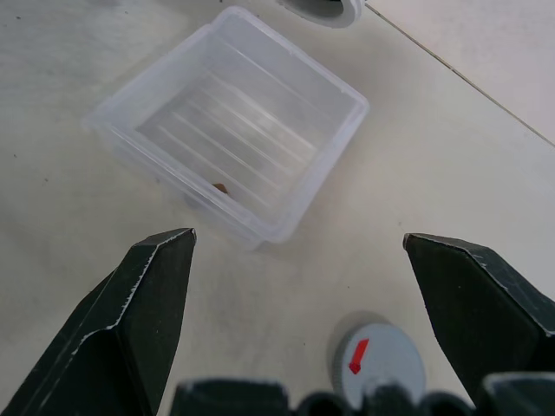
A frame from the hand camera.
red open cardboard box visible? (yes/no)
No
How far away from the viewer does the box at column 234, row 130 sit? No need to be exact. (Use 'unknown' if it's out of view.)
About 0.20 meters
